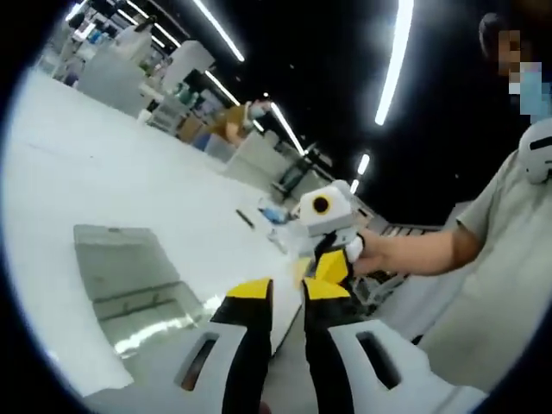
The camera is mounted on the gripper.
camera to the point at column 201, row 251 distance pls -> 15.8 in
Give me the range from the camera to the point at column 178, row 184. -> 23.3 in
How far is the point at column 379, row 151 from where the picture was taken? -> 149.9 in
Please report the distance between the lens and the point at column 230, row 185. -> 44.2 in
